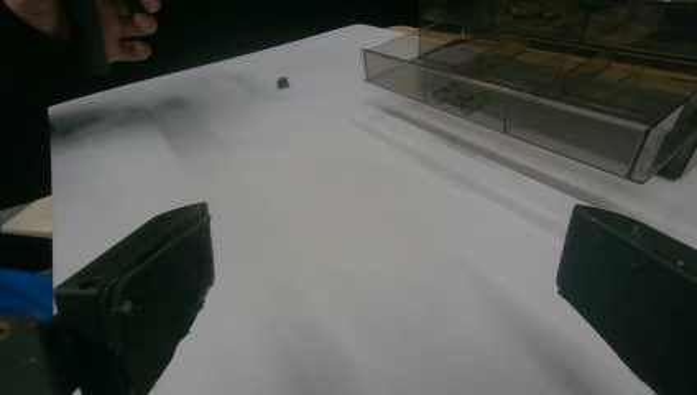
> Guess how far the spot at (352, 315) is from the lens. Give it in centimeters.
approx. 17.2 cm
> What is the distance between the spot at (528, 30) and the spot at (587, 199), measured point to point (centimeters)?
approx. 13.2 cm
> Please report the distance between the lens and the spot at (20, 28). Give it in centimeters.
approx. 31.7 cm
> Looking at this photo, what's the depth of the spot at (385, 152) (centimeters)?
approx. 28.7 cm
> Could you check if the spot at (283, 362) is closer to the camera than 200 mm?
yes
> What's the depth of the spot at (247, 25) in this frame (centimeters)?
approx. 59.9 cm
